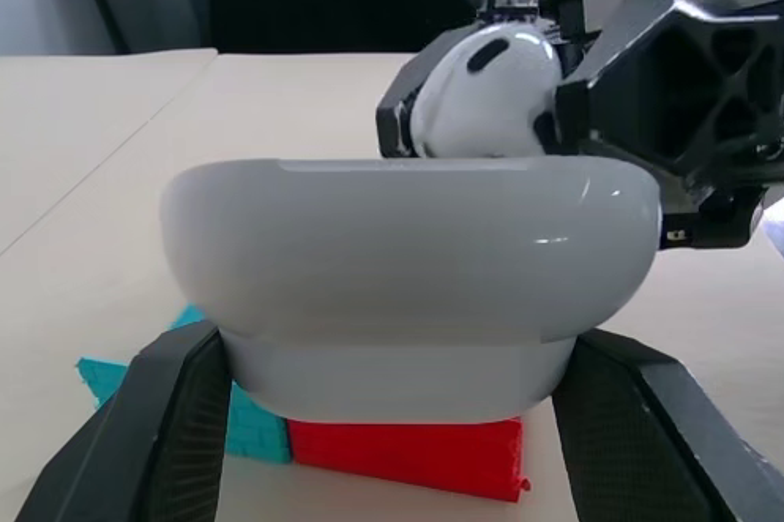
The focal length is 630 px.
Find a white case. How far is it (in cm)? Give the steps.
Pixel: (409, 289)
Endpoints: (183, 292), (637, 288)
Size in the image = sqrt((637 - 183)^2 + (292 - 288)^2) = 454 px
Real size: about 5.3 cm
Distance = focal length * real size / size in the image = 630 * 5.3 / 454 = 7.4 cm
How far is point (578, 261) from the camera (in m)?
0.07
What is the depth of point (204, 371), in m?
0.08
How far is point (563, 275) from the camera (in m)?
0.07
